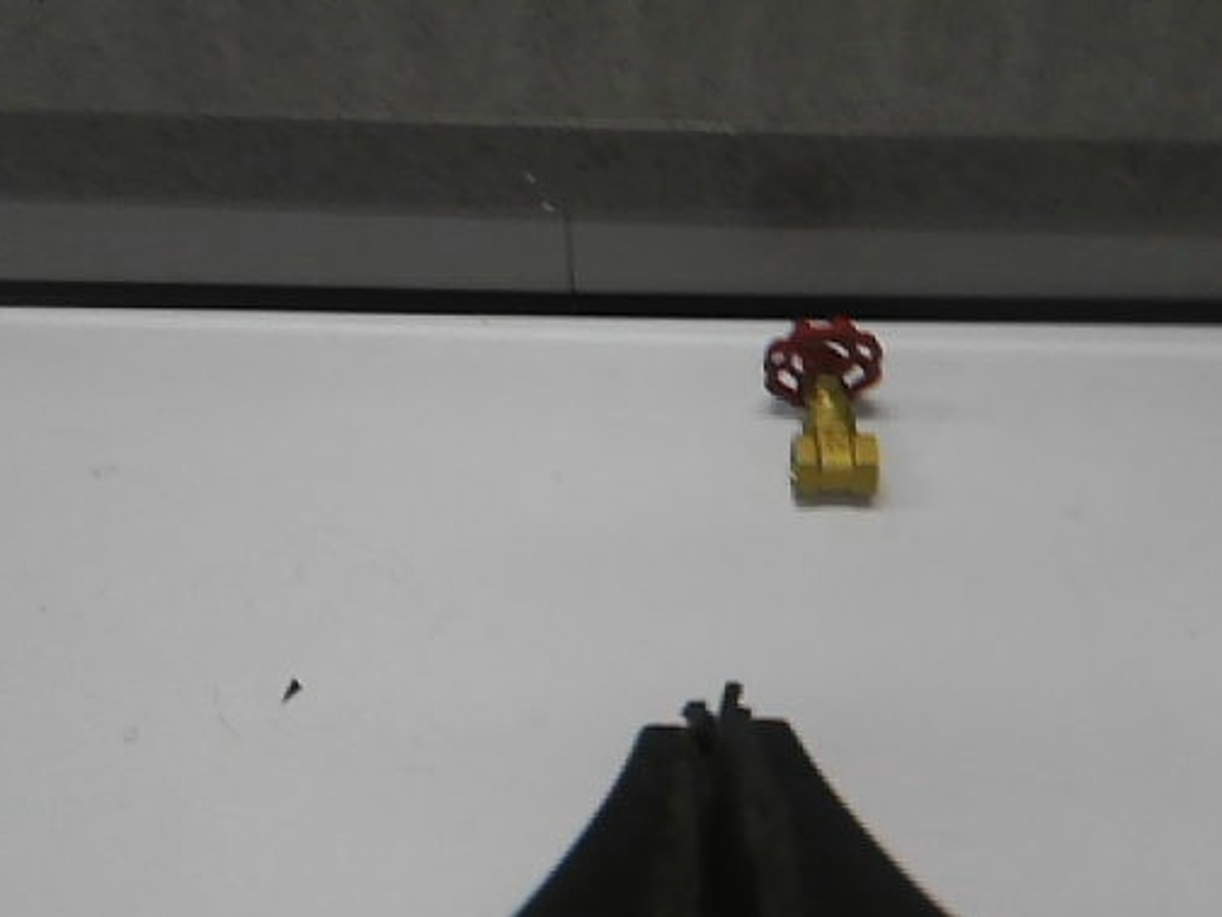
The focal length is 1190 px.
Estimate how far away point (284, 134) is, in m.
0.509
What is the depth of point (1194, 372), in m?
0.561
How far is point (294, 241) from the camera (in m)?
0.554
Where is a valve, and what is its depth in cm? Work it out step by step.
Pixel: (828, 362)
Opposite edges: (823, 321), (823, 496)
Size in pixels = 496 - 321 = 175 px
Physical size: about 7.6 cm
Depth = focal length * physical size / size in pixels = 1190 * 7.6 / 175 = 51.7 cm
